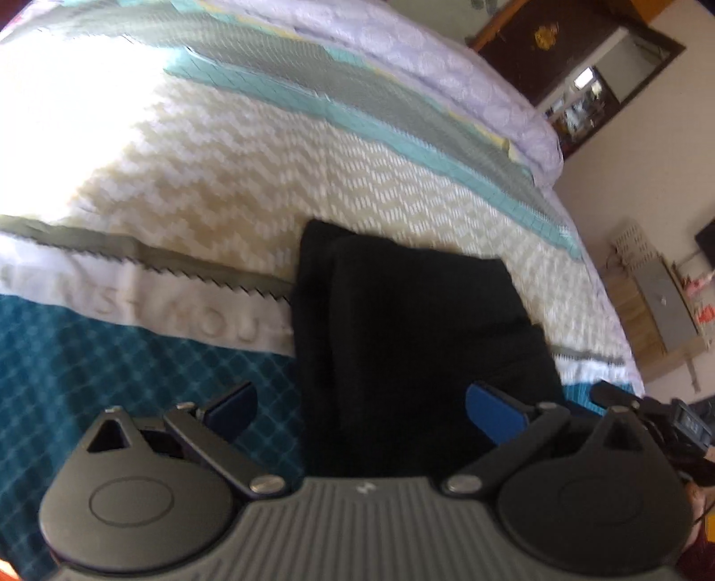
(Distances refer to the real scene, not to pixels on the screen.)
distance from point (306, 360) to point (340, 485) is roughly 13 centimeters
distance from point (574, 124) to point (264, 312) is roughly 365 centimeters
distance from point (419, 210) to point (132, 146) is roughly 30 centimeters
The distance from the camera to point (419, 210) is 37 centimeters.
